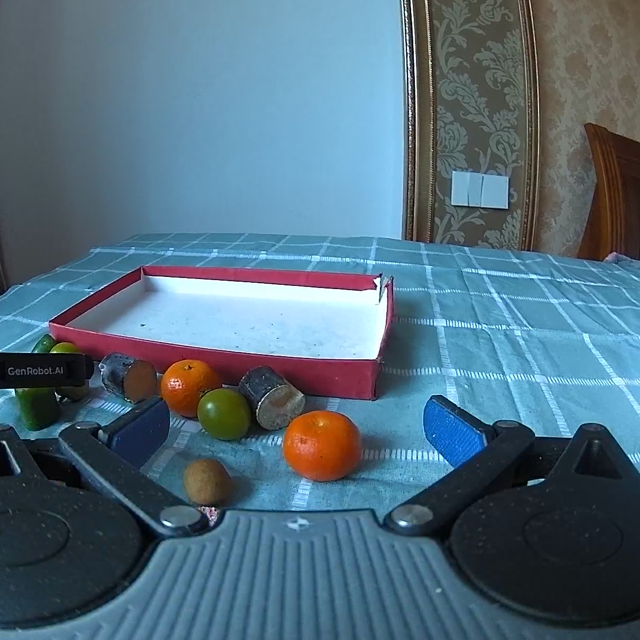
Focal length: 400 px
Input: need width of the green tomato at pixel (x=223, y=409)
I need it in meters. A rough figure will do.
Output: roughly 0.03 meters
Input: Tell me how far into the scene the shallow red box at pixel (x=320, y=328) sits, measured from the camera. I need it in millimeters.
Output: That's 396 millimeters.
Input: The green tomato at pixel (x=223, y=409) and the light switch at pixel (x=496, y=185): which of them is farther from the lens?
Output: The light switch is farther.
